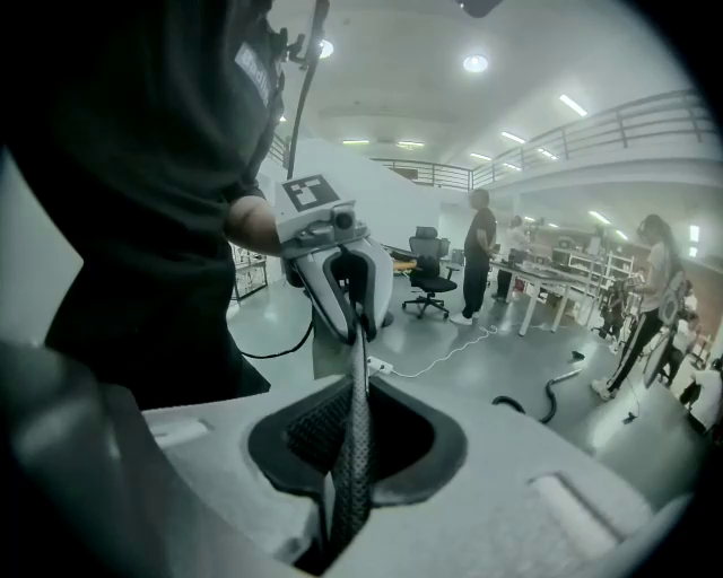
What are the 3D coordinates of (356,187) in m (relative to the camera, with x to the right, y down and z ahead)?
(-0.146, -2.334, 3.604)

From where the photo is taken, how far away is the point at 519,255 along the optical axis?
1.77 m

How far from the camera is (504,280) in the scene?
101.27 inches

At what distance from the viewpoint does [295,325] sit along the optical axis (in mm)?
1846

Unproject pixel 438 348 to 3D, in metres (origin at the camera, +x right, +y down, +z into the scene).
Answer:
(0.696, 0.547, 1.434)

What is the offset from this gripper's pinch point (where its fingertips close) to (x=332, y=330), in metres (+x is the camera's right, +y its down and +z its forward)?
(-0.017, -0.019, 0.028)

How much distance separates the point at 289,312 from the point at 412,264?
1665 mm

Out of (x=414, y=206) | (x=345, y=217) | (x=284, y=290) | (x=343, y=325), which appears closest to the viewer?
(x=343, y=325)

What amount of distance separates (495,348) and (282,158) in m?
5.64

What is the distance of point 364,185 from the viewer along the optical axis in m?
3.59

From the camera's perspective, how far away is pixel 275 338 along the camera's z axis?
1600mm

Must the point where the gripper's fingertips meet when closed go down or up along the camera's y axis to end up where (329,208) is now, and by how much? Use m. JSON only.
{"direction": "up", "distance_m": 0.147}

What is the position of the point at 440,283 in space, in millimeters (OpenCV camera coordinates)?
(944, -57, 1972)

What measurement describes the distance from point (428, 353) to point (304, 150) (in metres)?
4.88

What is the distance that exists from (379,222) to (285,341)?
3.34 metres

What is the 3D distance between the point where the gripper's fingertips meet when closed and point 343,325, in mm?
36

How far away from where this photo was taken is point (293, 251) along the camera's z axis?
0.18 metres

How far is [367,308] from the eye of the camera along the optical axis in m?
0.14

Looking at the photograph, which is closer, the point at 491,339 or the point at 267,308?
the point at 491,339

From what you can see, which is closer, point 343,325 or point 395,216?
point 343,325

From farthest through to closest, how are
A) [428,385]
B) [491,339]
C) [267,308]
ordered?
[267,308], [491,339], [428,385]

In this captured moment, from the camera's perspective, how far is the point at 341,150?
10.979ft

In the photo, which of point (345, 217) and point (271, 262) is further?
point (271, 262)

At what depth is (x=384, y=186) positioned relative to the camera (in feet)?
11.90

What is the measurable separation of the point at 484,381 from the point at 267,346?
1.88 m

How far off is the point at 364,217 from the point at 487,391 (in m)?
3.85

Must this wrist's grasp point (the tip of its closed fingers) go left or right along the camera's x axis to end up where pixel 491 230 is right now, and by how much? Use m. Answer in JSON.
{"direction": "right", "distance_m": 1.454}
